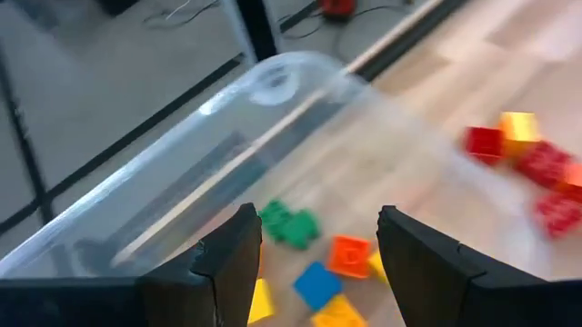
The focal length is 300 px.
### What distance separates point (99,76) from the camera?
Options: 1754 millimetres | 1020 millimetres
1754 millimetres

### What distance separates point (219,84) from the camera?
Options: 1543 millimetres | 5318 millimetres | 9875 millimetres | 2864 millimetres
1543 millimetres

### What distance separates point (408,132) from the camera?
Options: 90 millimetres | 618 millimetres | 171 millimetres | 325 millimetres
325 millimetres

